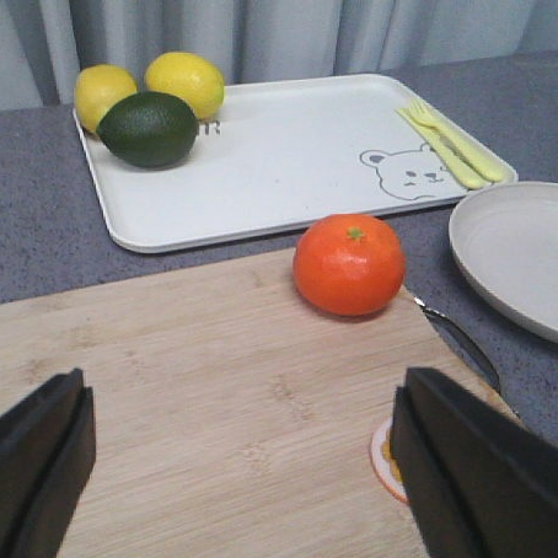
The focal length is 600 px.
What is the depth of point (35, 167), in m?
0.535
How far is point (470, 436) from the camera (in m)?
0.086
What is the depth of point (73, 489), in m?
0.106
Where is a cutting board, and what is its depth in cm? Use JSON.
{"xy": [241, 398], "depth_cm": 34.0}
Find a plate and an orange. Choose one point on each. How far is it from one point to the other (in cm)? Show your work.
Plate: at (296, 153), depth ≈ 58.1 cm
Orange: at (348, 261), depth ≈ 36.7 cm
Offset across the image ≈ 10.8 cm
Depth offset = 58.1 − 36.7 = 21.4 cm
Straight-line distance = √(offset across the image² + depth offset²) = √(10.8² + 21.4²) = 24.0 cm
